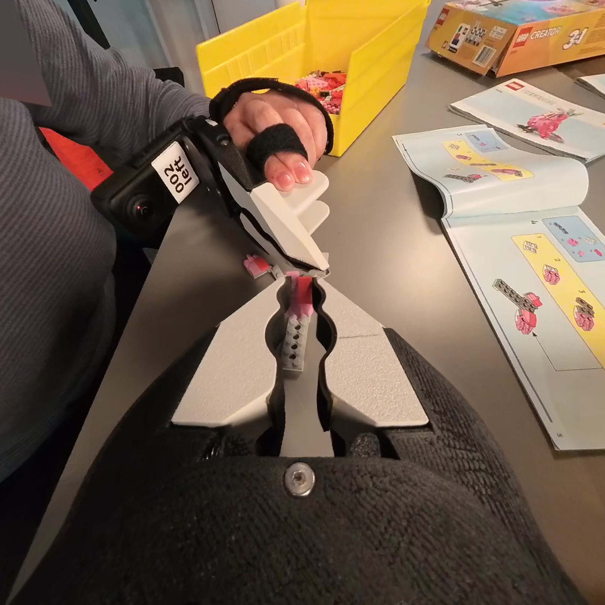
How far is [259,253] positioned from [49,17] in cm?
29.1

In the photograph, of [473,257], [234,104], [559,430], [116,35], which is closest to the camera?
[559,430]

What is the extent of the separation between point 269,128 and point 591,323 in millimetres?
261

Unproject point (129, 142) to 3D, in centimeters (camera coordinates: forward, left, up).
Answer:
(32.3, 22.0, 20.3)

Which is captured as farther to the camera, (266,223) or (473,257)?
(473,257)

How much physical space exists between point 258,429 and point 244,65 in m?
0.500

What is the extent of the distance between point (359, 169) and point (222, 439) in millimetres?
335

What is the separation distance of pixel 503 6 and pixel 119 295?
2.505ft

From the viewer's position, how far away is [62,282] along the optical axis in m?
0.237

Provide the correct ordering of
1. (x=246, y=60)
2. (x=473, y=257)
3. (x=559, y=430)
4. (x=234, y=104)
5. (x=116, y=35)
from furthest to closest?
(x=116, y=35), (x=246, y=60), (x=473, y=257), (x=234, y=104), (x=559, y=430)

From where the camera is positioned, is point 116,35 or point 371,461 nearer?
point 371,461

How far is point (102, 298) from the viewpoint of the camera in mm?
299

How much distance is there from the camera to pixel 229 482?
0.163 feet

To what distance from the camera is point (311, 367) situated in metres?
0.184

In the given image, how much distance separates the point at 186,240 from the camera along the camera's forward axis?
27.2 cm

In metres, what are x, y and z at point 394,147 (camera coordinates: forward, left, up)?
(0.336, -0.122, 0.205)

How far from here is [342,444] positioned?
15.5 centimetres

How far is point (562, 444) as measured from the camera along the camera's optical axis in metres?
0.144

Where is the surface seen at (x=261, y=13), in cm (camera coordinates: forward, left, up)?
(209.3, 34.0, 237.8)

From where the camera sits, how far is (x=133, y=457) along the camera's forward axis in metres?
0.057

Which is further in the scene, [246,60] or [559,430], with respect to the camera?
[246,60]

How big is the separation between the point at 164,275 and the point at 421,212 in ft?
0.872

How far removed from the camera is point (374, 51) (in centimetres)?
28.2
